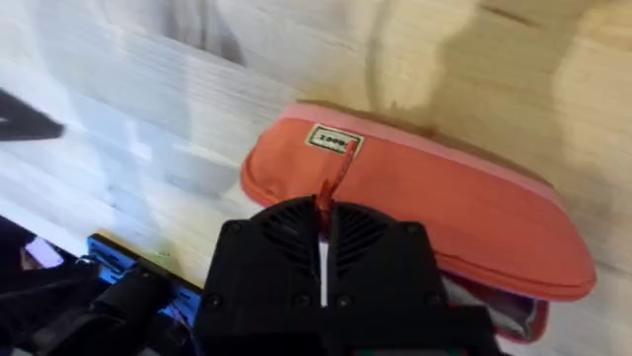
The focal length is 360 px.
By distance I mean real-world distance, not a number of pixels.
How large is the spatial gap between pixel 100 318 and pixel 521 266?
0.405 m

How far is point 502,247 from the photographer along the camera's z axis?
0.200m

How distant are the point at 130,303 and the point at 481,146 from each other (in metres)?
0.408

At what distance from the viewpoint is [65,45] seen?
1.166ft

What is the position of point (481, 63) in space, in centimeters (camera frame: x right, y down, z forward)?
(10.5, -7.1, 23.5)

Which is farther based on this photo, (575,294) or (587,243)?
(587,243)

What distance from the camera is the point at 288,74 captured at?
0.938 feet

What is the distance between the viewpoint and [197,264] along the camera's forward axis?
432 millimetres

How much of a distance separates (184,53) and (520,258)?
295 mm

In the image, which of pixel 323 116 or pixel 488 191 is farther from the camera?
pixel 323 116

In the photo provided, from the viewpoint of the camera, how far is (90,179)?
1.424 feet

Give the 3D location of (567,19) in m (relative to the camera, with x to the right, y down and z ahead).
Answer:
(0.143, -0.089, 0.210)

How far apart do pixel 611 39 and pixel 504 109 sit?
0.066 meters

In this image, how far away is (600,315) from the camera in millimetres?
282

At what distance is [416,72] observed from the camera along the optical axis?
0.826 feet

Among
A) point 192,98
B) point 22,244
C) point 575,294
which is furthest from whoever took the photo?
point 22,244

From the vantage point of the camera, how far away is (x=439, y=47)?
0.240 meters
